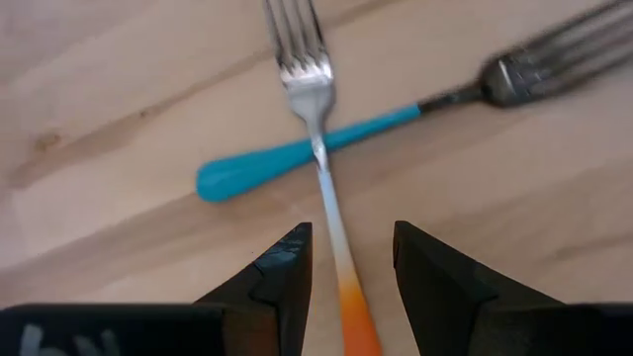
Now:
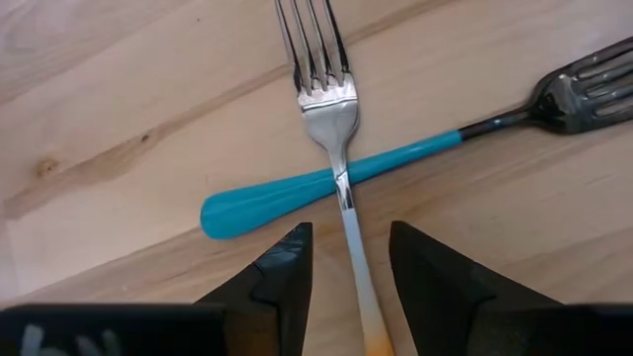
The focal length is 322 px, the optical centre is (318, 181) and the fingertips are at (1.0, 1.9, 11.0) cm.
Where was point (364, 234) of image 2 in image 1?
[339, 195]
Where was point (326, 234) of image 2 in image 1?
[304, 196]
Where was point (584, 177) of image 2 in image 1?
[518, 142]
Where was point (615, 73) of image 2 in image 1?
[542, 57]
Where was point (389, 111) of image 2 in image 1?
[359, 88]
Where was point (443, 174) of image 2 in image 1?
[405, 142]
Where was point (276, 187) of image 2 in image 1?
[262, 156]
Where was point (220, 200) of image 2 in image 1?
[213, 167]
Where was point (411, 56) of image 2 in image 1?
[378, 43]
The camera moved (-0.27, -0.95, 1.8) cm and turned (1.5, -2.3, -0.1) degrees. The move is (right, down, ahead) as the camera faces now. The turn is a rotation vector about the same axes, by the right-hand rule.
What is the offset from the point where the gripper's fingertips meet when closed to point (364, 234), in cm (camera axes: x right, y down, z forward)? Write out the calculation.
In image 1: (339, 195)
Lens distortion: small
With the camera's turn undone = (339, 195) rotated by (-1.5, 2.3, 0.1) degrees = (352, 204)
Parallax in y = 204 - 234 = -30 px
Pixels from centre = 204 - 181 = 23 px
Depth = (focal length * move down - pixels from centre * move ahead) / parallax = (322 * (-0.95) - 23 * 1.8) / (-30) = (-305.9 - 41.4) / (-30) = -347.3 / (-30) = 11.6 cm
Right of the camera = (x - centre x) * depth / focal length = (364 - 318) * 11.6 / 322 = 1.7 cm
Down from the camera = (y - centre y) * depth / focal length = (234 - 181) * 11.6 / 322 = 1.9 cm
From the fingertips = (right, down, depth) - fingertips = (1.7, 1.9, 11.6) - (1.0, 1.9, 11.0) = (0.7, 0.0, 0.6) cm
Is that point where the fingertips would close? maybe
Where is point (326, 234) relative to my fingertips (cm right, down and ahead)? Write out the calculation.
In image 1: (304, 196)
Lens distortion: small
With the camera's turn undone = (304, 196) rotated by (-1.5, 2.3, 0.1) degrees = (317, 204)
Parallax in y = 204 - 234 = -30 px
Pixels from centre = 204 - 181 = 23 px
Depth = (focal length * move down - pixels from centre * move ahead) / parallax = (322 * (-0.95) - 23 * 1.8) / (-30) = (-305.9 - 41.4) / (-30) = -347.3 / (-30) = 11.6 cm
Right of the camera = (x - centre x) * depth / focal length = (326 - 318) * 11.6 / 322 = 0.3 cm
Down from the camera = (y - centre y) * depth / focal length = (234 - 181) * 11.6 / 322 = 1.9 cm
From the fingertips = (right, down, depth) - fingertips = (0.3, 1.9, 11.6) - (1.0, 1.9, 11.0) = (-0.7, 0.0, 0.6) cm
Is that point where the fingertips would close? maybe
